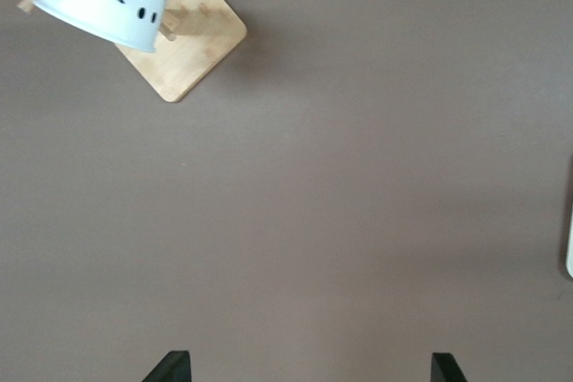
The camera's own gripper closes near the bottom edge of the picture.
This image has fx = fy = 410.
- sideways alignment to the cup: 6.4 inches left
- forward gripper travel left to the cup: 6.8 inches
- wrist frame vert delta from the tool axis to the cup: 8.7 inches up
